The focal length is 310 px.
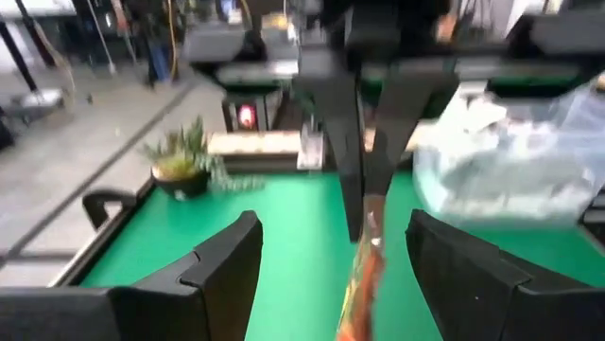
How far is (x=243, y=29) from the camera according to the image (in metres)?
0.14

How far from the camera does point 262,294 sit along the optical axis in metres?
0.40

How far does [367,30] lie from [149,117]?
3.76 meters

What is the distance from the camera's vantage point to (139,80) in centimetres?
464.1

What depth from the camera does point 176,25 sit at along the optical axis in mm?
3972

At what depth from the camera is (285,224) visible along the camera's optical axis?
510 millimetres

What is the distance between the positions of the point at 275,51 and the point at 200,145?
46.1 centimetres

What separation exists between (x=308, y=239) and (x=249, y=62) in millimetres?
356

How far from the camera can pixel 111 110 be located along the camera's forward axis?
12.037ft

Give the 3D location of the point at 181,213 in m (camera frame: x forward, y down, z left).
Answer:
(0.547, 0.073, 0.220)

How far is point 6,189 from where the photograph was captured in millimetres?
2303

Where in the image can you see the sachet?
(364, 275)

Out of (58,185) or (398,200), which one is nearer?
(398,200)

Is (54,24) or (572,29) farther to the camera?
(54,24)

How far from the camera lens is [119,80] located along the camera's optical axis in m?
4.73

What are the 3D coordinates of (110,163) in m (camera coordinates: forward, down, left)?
(2.568, -0.080, 1.647)

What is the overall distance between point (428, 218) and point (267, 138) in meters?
0.69

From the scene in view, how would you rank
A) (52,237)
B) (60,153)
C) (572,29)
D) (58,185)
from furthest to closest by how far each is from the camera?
(60,153) → (58,185) → (52,237) → (572,29)
